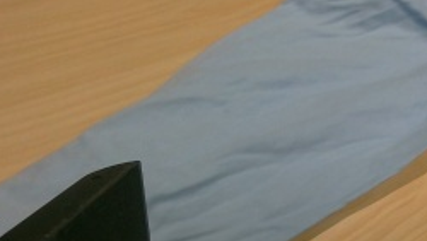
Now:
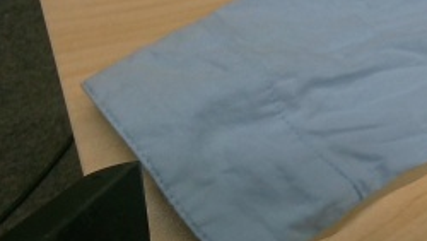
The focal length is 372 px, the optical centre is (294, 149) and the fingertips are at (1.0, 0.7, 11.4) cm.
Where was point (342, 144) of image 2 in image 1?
out of view
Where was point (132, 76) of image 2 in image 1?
out of view
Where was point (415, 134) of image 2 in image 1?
[252, 233]
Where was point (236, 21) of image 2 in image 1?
[98, 143]
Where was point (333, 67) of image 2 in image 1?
[179, 180]
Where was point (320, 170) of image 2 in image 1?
out of view
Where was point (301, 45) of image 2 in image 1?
[154, 161]
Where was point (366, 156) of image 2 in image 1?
out of view
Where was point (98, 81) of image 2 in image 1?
out of view
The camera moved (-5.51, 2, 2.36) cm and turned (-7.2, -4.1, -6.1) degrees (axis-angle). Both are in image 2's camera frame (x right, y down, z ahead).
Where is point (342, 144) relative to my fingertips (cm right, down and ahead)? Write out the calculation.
In image 1: out of view, so can't triangulate
Depth ≈ 13.3 cm
Right of the camera = (x − centre x) × depth / focal length = (342 − 294) × 13.3 / 372 = 1.7 cm
Down from the camera = (y − centre y) × depth / focal length = (144 − 149) × 13.3 / 372 = -0.2 cm
From the fingertips = (right, down, depth) − fingertips = (1.7, -0.2, 13.3) − (1.0, 0.7, 11.4) = (0.7, -0.9, 1.9) cm
If I closed now, would that point be between the fingertips? no
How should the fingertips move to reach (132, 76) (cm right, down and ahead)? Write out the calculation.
In image 1: out of view, so can't triangulate
Depth ≈ 14.1 cm
Right of the camera = (x − centre x) × depth / focal length = (132 − 294) × 14.1 / 372 = -6.1 cm
Down from the camera = (y − centre y) × depth / focal length = (76 − 149) × 14.1 / 372 = -2.8 cm
From the fingertips = (right, down, depth) − fingertips = (-6.1, -2.8, 14.1) − (1.0, 0.7, 11.4) = (-7.1, -3.5, 2.7) cm
If I closed now, would that point be between the fingertips? no
